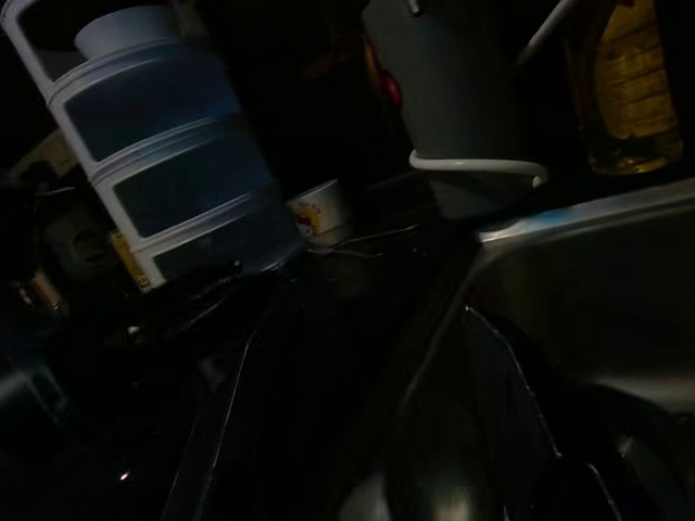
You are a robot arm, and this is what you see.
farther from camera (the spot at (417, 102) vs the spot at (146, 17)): The spot at (146, 17)
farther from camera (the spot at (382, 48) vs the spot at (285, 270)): The spot at (285, 270)
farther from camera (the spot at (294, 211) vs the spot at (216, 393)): The spot at (294, 211)
